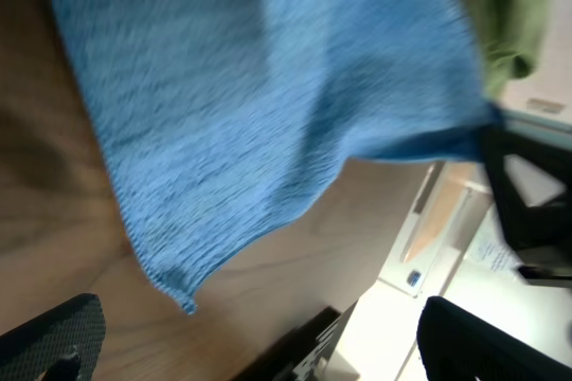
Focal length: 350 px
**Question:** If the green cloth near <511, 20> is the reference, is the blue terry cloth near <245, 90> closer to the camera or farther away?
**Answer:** closer

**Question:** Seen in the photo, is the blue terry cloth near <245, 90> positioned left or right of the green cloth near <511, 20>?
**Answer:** left

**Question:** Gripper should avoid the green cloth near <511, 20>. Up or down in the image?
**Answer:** down

